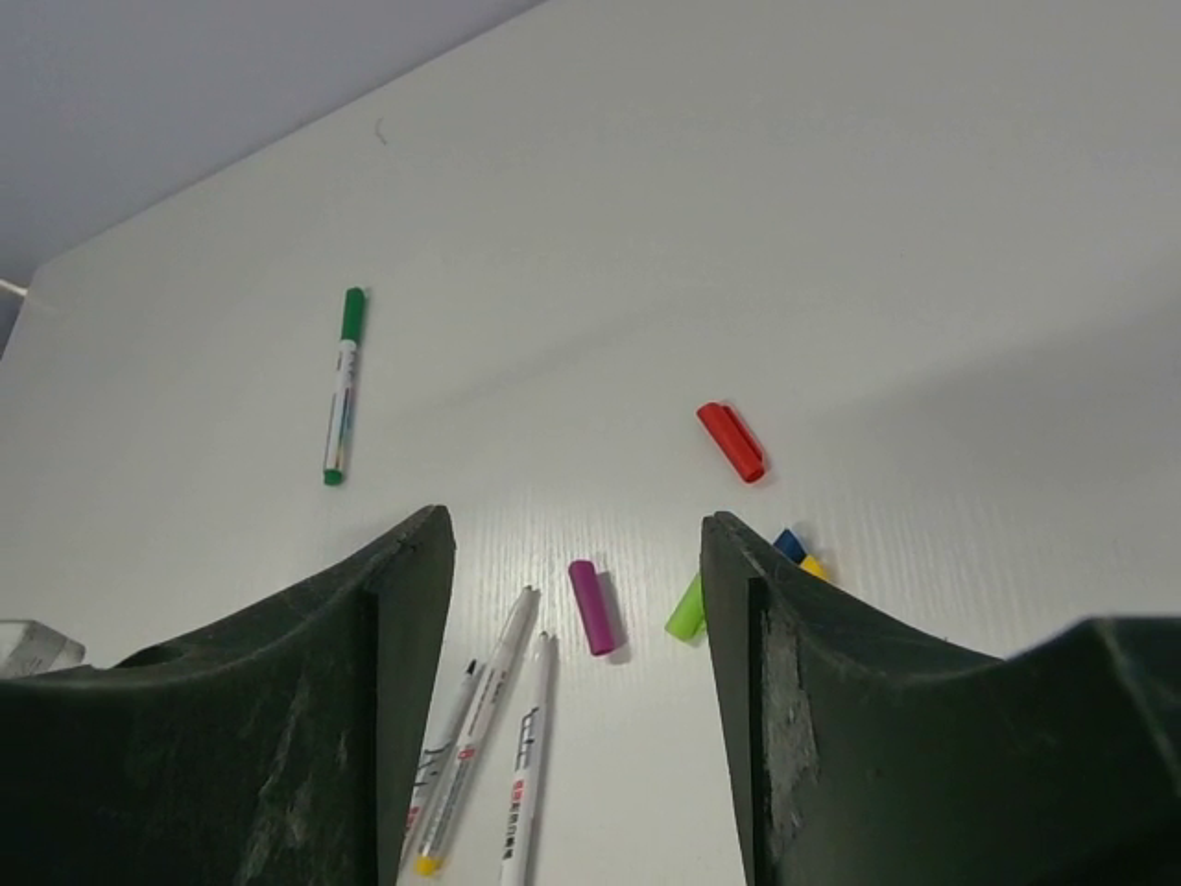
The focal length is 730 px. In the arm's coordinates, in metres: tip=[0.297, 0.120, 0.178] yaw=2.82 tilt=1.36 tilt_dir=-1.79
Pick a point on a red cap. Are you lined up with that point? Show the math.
Red cap: pixel (735, 442)
Spot straight below the gripper: (794, 649)
Offset right in the picture ≈ -0.014 m
Offset up in the picture ≈ 0.089 m
Picture right, in the arm's axes = (cos(yaw), sin(yaw)) = (cos(2.82), sin(2.82)) = (-0.949, 0.316)
Picture up, in the arm's axes = (-sin(yaw), cos(yaw)) = (-0.316, -0.949)
Move = offset right × picture right + offset up × picture up = -0.014 × (-0.949, 0.316) + 0.089 × (-0.316, -0.949) = (-0.015, -0.089) m
Goal = tip + move = (0.297, 0.120) + (-0.015, -0.089) = (0.282, 0.031) m
Length of the move = √((-0.015)² + (-0.089)²) = 0.090 m
Lined up (within 0.02 m)? 0.090 ≥ 0.02, so no
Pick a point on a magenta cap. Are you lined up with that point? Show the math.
Magenta cap: pixel (593, 604)
Spot straight below the gripper: (794, 649)
Offset right in the picture ≈ -0.082 m
Offset up in the picture ≈ 0.024 m
Picture right, in the arm's axes = (cos(yaw), sin(yaw)) = (cos(2.82), sin(2.82)) = (-0.949, 0.316)
Picture up, in the arm's axes = (-sin(yaw), cos(yaw)) = (-0.316, -0.949)
Move = offset right × picture right + offset up × picture up = -0.082 × (-0.949, 0.316) + 0.024 × (-0.316, -0.949) = (0.070, -0.049) m
Goal = tip + move = (0.297, 0.120) + (0.070, -0.049) = (0.367, 0.071) m
Length of the move = √(0.070² + (-0.049)²) = 0.085 m
Lined up (within 0.02 m)? 0.085 ≥ 0.02, so no
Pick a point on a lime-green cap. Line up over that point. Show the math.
Lime-green cap: pixel (687, 622)
Spot straight below the gripper: (794, 649)
Offset right in the picture ≈ -0.041 m
Offset up in the picture ≈ 0.013 m
Picture right, in the arm's axes = (cos(yaw), sin(yaw)) = (cos(2.82), sin(2.82)) = (-0.949, 0.316)
Picture up, in the arm's axes = (-sin(yaw), cos(yaw)) = (-0.316, -0.949)
Move = offset right × picture right + offset up × picture up = -0.041 × (-0.949, 0.316) + 0.013 × (-0.316, -0.949) = (0.035, -0.025) m
Goal = tip + move = (0.297, 0.120) + (0.035, -0.025) = (0.332, 0.095) m
Length of the move = √(0.035² + (-0.025)²) = 0.043 m
Lined up already (within 0.02 m)? 0.043 ≥ 0.02, so no
